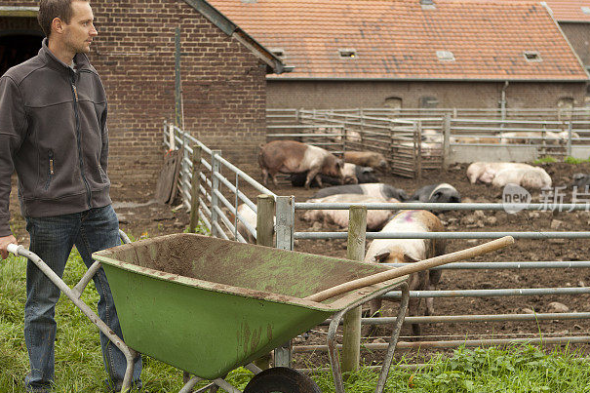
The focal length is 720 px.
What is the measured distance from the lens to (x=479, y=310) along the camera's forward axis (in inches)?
243

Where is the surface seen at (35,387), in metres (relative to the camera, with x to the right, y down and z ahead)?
(-1.37, 1.01, 3.87)

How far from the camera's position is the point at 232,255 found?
3.90 meters

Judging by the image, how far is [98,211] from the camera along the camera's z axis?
395 centimetres

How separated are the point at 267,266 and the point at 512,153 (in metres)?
15.2

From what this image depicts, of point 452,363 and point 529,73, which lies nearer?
point 452,363

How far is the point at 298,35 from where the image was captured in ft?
84.9

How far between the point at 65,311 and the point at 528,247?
5452 millimetres

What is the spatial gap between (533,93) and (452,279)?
71.9 ft

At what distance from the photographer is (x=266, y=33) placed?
1007 inches

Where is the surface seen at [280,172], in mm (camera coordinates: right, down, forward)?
(-293, -493, 14539)

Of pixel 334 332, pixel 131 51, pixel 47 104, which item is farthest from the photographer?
pixel 131 51

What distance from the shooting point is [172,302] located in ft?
10.7

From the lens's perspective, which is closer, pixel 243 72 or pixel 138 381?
pixel 138 381

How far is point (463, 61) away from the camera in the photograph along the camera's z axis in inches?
1044

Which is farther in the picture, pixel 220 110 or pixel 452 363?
pixel 220 110

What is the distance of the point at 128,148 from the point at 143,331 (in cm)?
1077

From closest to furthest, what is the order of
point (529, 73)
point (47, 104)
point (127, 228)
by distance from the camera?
point (47, 104)
point (127, 228)
point (529, 73)

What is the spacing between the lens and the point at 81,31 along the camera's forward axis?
3.73 meters

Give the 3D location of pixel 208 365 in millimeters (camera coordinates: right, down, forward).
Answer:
(-390, 760, 3252)

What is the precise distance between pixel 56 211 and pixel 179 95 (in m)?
10.4

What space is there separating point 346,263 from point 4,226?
172 cm

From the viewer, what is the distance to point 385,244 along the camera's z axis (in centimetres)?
626
